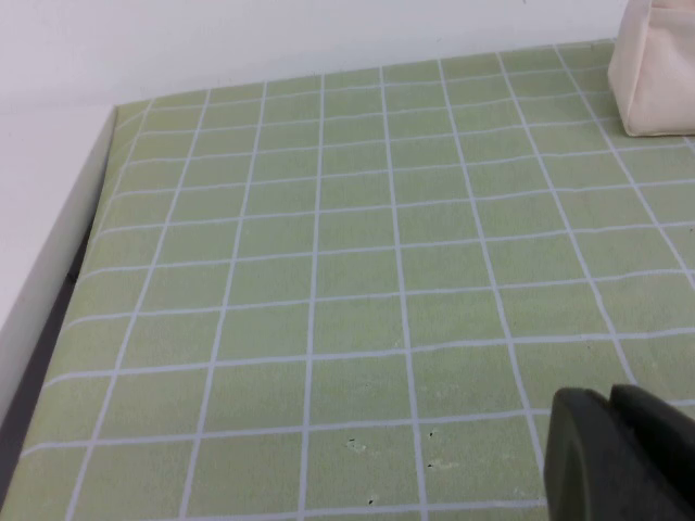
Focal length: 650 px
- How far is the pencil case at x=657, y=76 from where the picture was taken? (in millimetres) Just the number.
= 408
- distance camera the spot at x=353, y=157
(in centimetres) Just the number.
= 46.5
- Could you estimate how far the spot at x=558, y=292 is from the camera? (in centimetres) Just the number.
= 34.3
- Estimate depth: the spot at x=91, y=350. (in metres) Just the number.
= 0.351
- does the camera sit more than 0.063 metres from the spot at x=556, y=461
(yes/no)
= yes
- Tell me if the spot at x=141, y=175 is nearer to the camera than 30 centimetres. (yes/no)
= no
